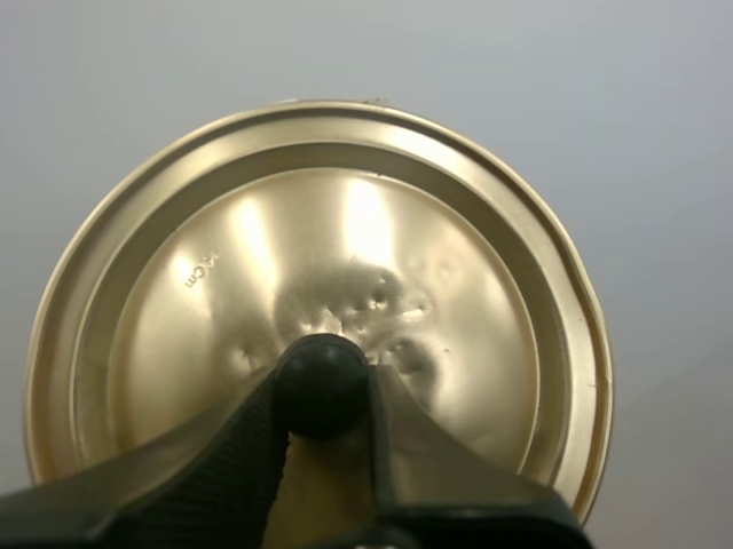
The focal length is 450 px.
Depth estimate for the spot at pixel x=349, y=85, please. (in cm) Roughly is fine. 38
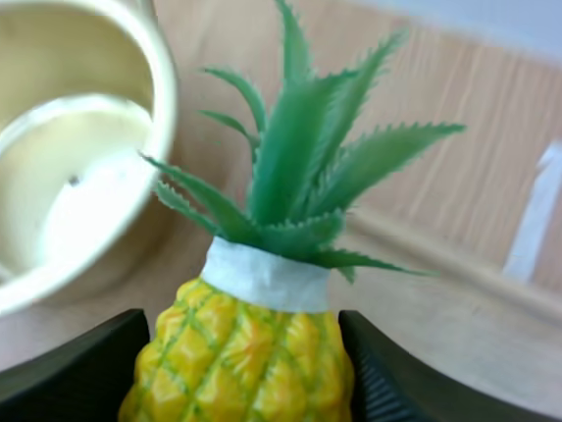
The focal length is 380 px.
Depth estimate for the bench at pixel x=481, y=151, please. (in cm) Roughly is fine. 21
